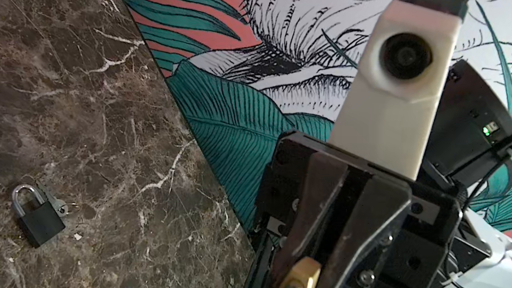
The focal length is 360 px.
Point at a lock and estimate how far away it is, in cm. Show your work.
Pixel: (41, 222)
Edge pixels: (18, 185), (50, 239)
Size in pixels = √((50 − 18)² + (239 − 185)²) = 63 px
Actual size ≈ 5.4 cm
Distance from the camera = focal length × actual size / size in pixels = 360 × 5.4 / 63 = 30.9 cm
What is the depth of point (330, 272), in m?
0.131
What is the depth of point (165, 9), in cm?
67.1
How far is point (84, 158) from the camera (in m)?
0.395
